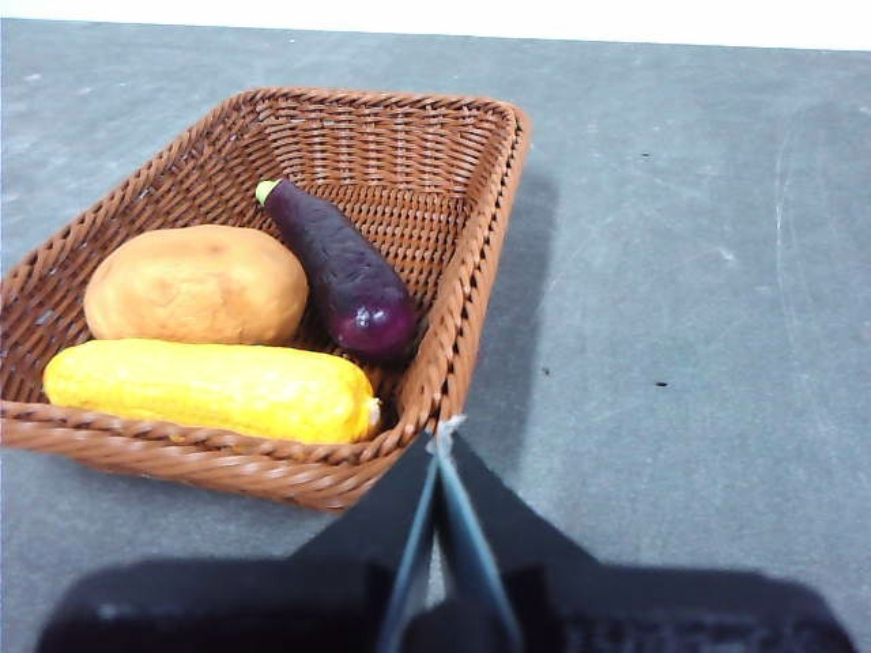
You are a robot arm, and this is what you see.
Prompt: How wide is the purple vegetable from the gripper's point of view, in centimetres? Digits only.
Response: 3.2

Prompt: Of the two, the yellow corn cob and the purple vegetable, which is closest to the camera?
Response: yellow corn cob

Prompt: Measure how far the purple vegetable located at column 364, row 302 and the potato located at column 204, row 282 are from each other. (in centimetres) Digits only.
Response: 6.2

Prompt: Which of the basket and the potato is the camera farther from?
Response: basket

